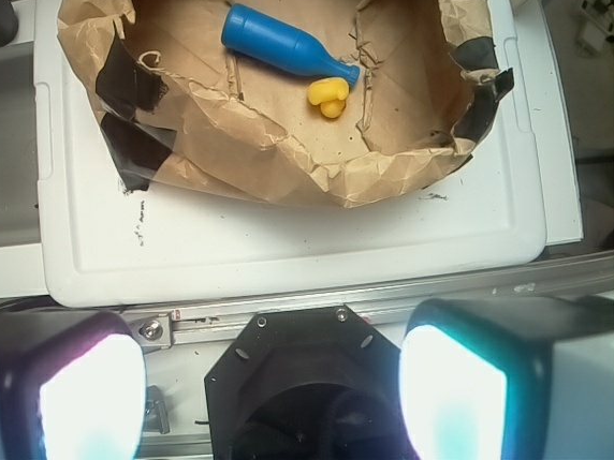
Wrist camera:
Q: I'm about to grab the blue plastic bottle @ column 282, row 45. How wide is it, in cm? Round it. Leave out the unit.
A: 3
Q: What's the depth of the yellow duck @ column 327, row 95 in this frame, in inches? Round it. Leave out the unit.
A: 11
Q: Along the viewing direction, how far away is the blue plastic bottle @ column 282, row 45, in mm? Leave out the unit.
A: 267
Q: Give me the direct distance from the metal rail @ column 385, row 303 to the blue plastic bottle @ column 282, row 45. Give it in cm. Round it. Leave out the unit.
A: 22
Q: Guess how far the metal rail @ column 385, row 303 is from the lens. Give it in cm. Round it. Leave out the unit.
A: 28
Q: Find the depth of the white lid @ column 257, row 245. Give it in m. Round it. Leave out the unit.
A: 0.28
